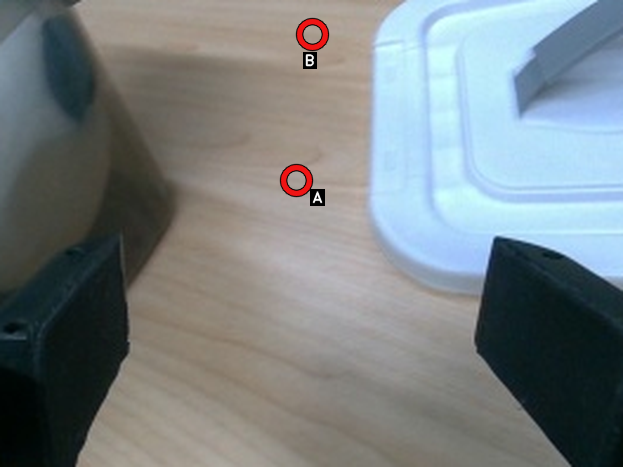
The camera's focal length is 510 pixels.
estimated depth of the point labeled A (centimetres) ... 23.8
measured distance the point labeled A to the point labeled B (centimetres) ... 10.4
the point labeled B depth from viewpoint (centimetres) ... 29.3
